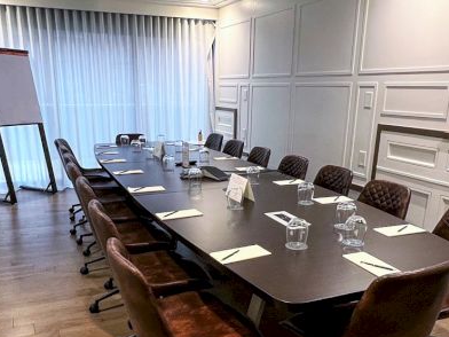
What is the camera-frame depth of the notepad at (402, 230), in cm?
206.2
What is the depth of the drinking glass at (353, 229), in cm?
198.1
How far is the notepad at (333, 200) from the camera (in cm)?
263.1
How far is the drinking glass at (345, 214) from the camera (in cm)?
220.5
